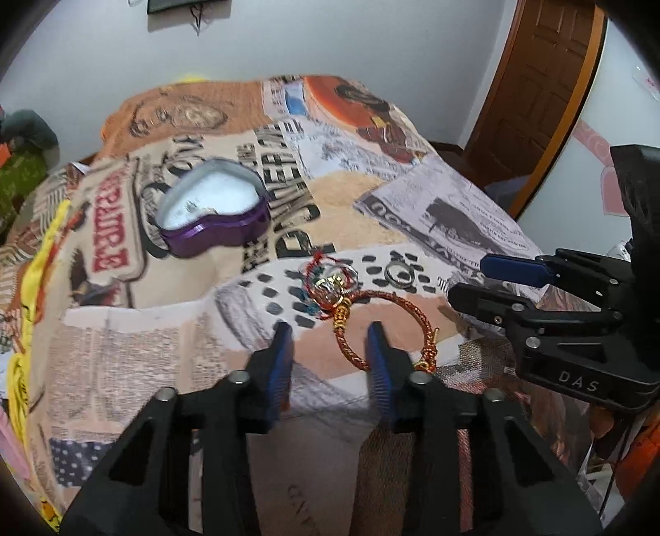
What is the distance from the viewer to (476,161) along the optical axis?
5.786 feet

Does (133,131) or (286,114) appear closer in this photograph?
(133,131)

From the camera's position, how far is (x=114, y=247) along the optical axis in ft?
0.572

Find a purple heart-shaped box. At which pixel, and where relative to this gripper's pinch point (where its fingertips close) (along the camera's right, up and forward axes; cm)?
(215,215), offset (-8.8, 7.4, 4.7)

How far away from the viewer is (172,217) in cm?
17.9

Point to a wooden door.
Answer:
(532, 95)

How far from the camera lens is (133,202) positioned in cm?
20.8

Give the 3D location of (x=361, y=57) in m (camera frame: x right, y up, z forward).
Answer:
(0.181, 1.209, 1.093)

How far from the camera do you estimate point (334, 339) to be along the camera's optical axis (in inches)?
5.29

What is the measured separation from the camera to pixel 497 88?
127.7 cm

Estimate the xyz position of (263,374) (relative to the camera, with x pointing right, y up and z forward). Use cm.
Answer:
(-2.4, -3.9, 8.3)

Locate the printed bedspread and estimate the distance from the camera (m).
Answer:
[454, 215], 0.282 m

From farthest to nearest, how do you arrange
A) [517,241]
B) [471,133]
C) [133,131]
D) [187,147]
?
[471,133], [133,131], [187,147], [517,241]

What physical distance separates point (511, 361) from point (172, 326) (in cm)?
22.1

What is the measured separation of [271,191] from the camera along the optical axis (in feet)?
0.837

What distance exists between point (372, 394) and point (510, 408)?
0.068 meters

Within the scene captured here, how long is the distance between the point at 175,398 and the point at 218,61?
142.1 centimetres

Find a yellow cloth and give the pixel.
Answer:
[37,264]

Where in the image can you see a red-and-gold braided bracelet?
(345, 351)

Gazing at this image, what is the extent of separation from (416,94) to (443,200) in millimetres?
1630

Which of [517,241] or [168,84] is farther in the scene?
[168,84]

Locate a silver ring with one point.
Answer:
(399, 274)

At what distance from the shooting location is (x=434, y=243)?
211 millimetres
